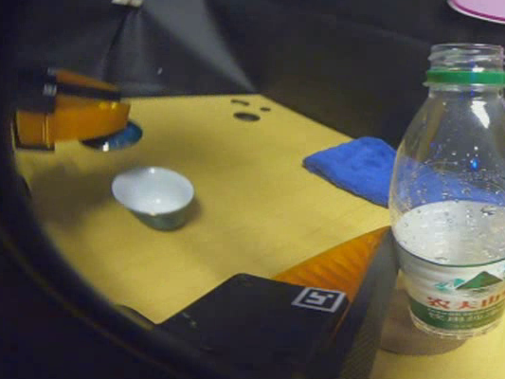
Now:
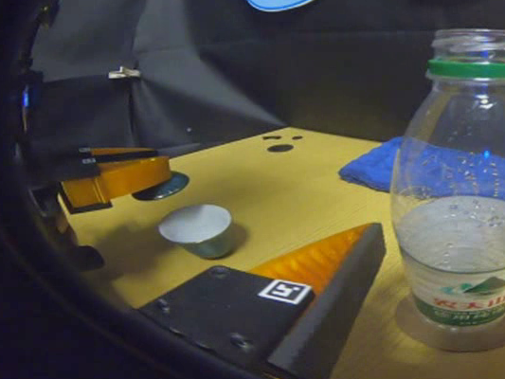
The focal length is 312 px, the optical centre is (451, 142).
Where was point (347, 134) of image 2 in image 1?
[318, 119]
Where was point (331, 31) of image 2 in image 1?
[350, 12]
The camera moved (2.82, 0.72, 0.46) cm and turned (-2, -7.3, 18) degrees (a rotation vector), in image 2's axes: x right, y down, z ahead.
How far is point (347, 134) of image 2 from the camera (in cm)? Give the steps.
Same point in image 1: (318, 119)
Lens distortion: too large to triangulate
Estimated depth ≈ 64.5 cm
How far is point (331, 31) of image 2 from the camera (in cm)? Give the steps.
Same point in image 1: (350, 12)
Lens distortion: too large to triangulate
Estimated depth ≈ 54.9 cm
